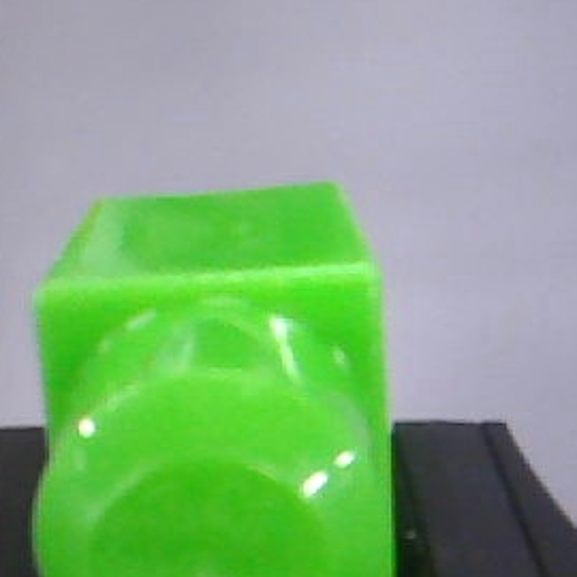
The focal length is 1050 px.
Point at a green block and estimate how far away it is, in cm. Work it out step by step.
Pixel: (214, 513)
Edges: (43, 477), (389, 466)
Span in pixels = √((389 − 43)² + (477 − 466)²) = 346 px
Actual span ≈ 3.2 cm
Distance from the camera = focal length × actual span / span in pixels = 1050 × 3.2 / 346 = 9.7 cm
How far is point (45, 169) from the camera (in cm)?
145.0
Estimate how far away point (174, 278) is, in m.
0.106
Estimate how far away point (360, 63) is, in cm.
158.5
